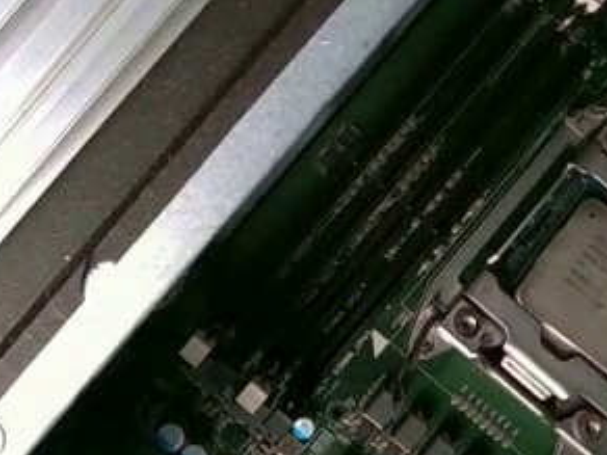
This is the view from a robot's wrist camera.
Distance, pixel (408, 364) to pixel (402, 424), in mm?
It's about 17 millimeters.
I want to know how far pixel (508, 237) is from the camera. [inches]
I'd estimate 9.5 inches.
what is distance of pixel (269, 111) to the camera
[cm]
I'd estimate 9.7 centimeters.
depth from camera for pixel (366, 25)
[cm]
I'd estimate 9.6 centimeters.
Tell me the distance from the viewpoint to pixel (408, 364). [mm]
Roughly 246 millimeters from the viewpoint.
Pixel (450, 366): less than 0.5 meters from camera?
yes
